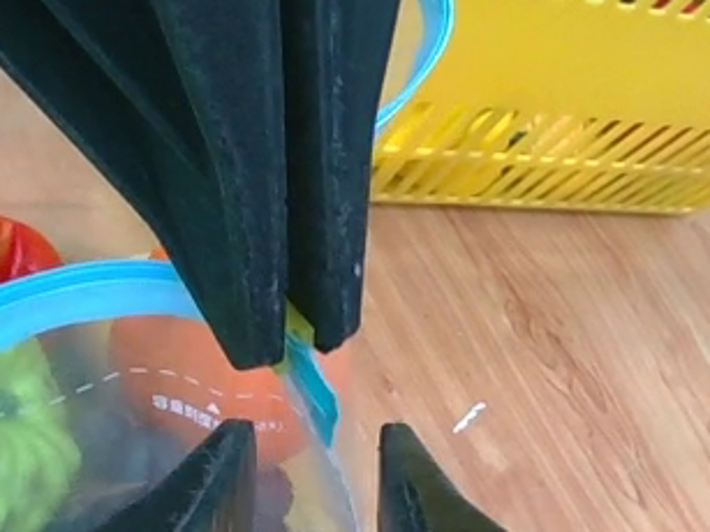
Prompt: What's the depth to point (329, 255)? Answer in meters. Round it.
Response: About 0.14 meters

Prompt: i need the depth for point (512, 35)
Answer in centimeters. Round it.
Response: About 36 centimeters

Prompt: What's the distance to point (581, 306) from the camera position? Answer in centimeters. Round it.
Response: About 53 centimeters

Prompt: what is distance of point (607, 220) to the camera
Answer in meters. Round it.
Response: About 0.58 meters

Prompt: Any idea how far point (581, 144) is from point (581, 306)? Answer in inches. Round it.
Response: About 4 inches

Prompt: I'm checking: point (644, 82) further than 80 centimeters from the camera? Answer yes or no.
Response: No

